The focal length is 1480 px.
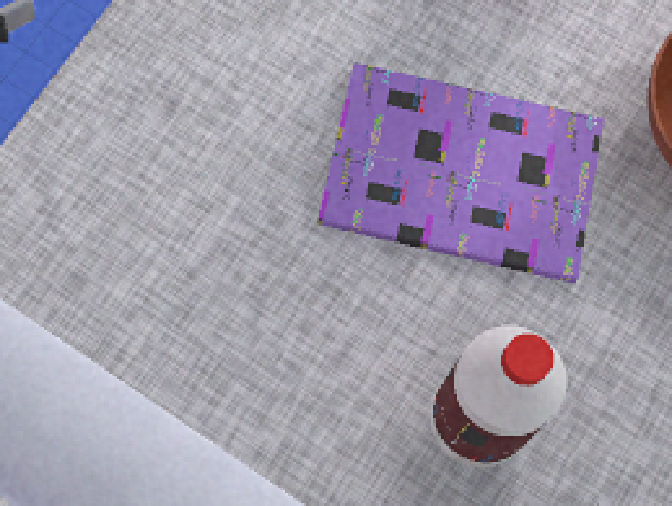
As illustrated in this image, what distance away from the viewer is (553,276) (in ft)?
3.603

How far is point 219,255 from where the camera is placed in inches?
42.61

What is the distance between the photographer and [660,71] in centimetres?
112.8

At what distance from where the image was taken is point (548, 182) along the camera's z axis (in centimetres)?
111.9

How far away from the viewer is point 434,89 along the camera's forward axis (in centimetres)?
113.6
